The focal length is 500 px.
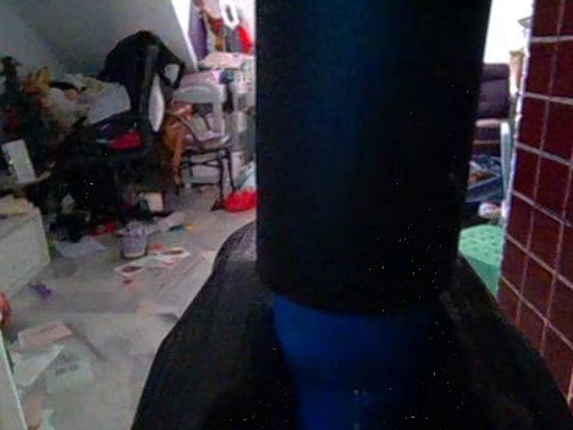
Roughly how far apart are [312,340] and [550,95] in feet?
1.621

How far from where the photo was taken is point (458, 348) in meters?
0.061

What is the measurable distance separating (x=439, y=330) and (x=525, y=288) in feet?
1.686

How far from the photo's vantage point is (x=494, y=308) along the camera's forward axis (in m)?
0.068

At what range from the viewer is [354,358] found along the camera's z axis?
6.0 centimetres

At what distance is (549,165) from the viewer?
468 mm

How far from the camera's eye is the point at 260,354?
5.9 centimetres

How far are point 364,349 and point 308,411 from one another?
1.2 centimetres

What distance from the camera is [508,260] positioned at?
54.6cm

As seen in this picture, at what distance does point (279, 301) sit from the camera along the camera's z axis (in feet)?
0.199

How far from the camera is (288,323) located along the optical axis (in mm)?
60

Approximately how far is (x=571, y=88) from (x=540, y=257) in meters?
0.161

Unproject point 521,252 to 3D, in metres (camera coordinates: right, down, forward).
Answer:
(0.249, 0.040, 0.524)

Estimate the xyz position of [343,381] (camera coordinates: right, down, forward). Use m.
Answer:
(0.007, 0.021, 0.061)

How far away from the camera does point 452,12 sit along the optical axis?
0.239 feet

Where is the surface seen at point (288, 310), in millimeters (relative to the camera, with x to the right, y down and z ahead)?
(0, 12, 60)
